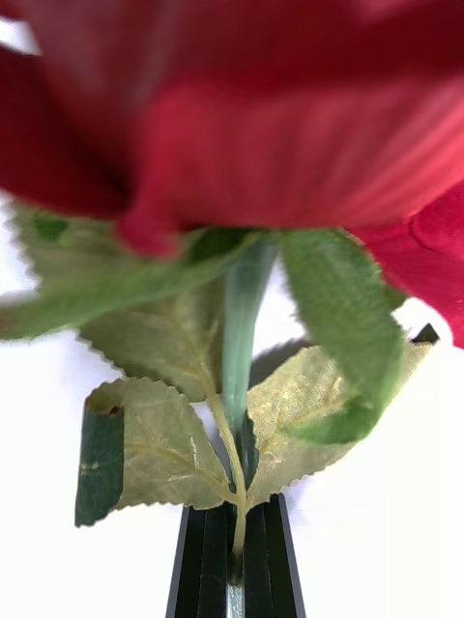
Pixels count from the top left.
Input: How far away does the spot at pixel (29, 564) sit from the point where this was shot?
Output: 5.1 in
